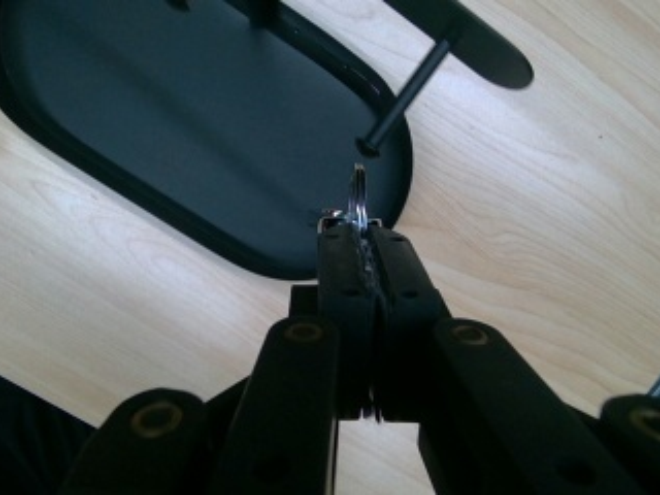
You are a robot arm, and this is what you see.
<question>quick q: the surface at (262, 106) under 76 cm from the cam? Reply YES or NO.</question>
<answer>YES</answer>
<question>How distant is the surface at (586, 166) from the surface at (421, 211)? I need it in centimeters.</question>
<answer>Roughly 12.6 cm.</answer>
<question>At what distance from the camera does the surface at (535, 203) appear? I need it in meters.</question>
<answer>0.332 m, roughly.</answer>
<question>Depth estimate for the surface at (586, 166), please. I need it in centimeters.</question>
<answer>Roughly 33.0 cm from the viewpoint.</answer>
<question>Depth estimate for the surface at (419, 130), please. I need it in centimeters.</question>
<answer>About 31.9 cm from the camera.</answer>
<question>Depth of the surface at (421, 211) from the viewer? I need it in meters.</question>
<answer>That's 0.328 m.</answer>
